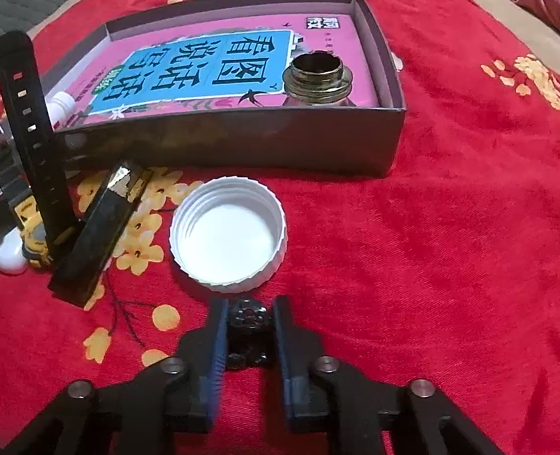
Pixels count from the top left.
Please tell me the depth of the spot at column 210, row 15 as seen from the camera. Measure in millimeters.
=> Depth: 274 mm.
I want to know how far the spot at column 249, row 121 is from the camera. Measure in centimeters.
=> Maybe 13.3 cm.
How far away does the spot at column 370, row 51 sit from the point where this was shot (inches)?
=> The spot at column 370, row 51 sits about 7.7 in away.
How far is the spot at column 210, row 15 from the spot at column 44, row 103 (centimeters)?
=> Close to 26.1 cm.
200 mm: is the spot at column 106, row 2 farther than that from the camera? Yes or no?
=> yes
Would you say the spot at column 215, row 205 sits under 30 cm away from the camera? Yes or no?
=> yes
